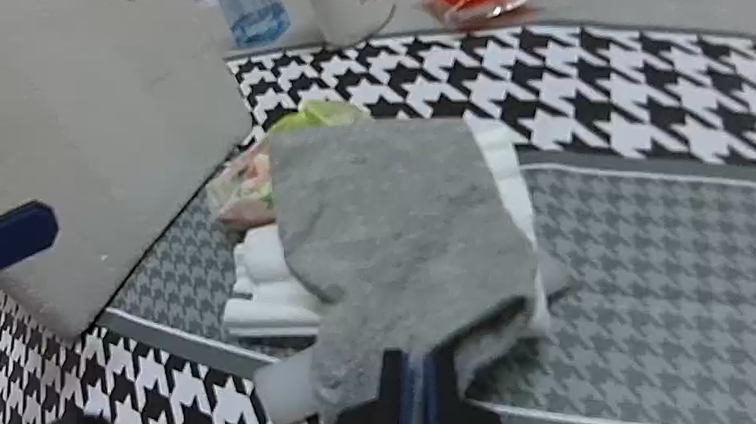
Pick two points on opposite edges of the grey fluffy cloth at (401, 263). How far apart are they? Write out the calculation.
Physical size ≈ 7.0 cm
Endpoints: (302, 284), (528, 238)
Apparent size = √((528 − 302)² + (284 − 238)²) = 231 px
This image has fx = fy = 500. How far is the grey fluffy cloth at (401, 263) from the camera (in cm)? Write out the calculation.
Depth = focal length × physical size ÷ apparent size = 500 × 7.0 ÷ 231 = 15.2 cm
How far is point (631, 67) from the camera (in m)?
0.237
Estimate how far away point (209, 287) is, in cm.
20.9
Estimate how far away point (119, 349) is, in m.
0.199
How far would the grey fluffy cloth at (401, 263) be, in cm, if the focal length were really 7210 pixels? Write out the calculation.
Depth = focal length × physical size ÷ apparent size = 7210 × 7.0 ÷ 231 = 218.5 cm
